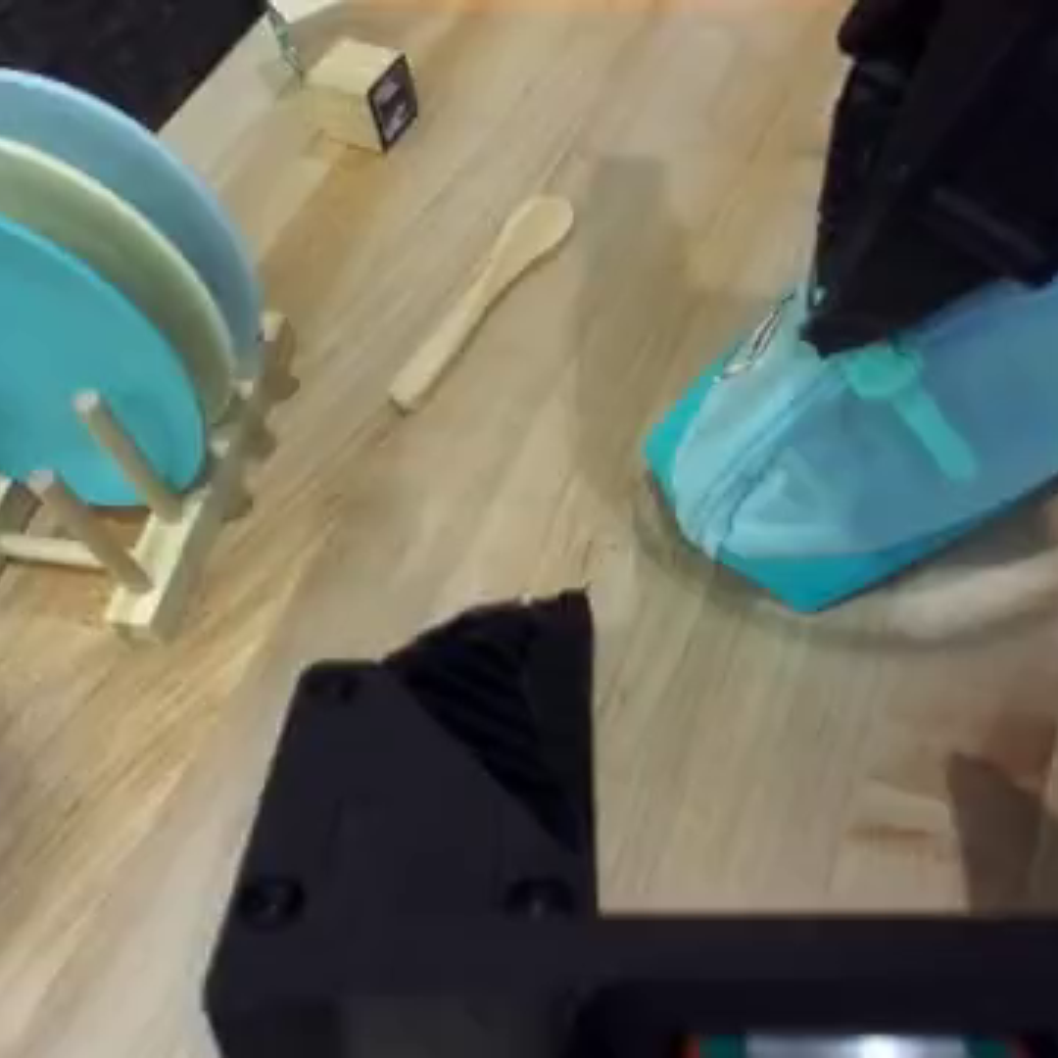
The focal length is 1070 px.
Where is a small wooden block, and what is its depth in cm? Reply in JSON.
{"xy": [365, 89], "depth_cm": 42.4}
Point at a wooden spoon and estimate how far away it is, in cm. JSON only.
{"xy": [527, 236], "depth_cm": 40.9}
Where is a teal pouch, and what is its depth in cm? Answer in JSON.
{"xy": [988, 383], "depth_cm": 27.6}
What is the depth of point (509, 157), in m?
0.439
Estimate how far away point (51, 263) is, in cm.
27.1
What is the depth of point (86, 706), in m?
0.324
